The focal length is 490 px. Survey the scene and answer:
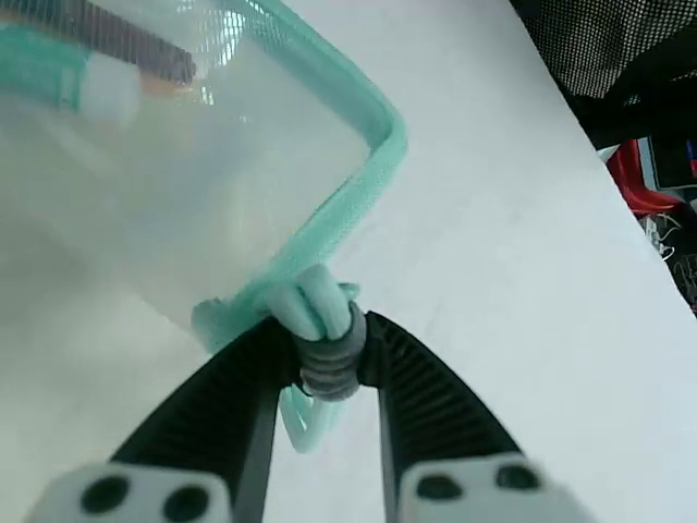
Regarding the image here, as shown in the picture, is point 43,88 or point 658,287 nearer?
point 43,88

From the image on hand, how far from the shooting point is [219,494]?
73mm

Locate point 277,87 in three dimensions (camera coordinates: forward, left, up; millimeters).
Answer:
(255, 34, 86)

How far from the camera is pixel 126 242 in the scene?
0.199m

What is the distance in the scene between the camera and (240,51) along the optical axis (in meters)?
0.247

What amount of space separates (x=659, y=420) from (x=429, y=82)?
28.7 centimetres

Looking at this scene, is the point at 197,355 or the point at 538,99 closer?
the point at 197,355

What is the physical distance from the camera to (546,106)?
0.372 metres

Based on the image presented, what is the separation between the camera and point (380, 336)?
0.123 m

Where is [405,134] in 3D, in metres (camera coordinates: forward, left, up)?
(0.288, -0.036, 0.070)

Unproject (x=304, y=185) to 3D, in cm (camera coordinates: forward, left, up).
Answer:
(25.0, 2.0, 3.5)

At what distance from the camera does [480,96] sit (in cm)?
33.5

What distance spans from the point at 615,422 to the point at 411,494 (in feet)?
1.020

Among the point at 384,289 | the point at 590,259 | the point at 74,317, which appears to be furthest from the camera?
the point at 590,259

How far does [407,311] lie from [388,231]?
0.145ft

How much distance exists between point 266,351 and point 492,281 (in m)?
0.212

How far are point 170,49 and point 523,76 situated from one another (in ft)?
0.839

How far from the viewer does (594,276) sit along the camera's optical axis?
1.154 feet

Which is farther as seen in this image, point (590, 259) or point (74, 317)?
point (590, 259)

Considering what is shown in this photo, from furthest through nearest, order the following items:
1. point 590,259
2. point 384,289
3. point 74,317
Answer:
point 590,259 > point 384,289 > point 74,317

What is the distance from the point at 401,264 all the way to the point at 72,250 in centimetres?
15.5

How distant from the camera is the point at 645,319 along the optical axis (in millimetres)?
372

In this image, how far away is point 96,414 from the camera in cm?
17.9
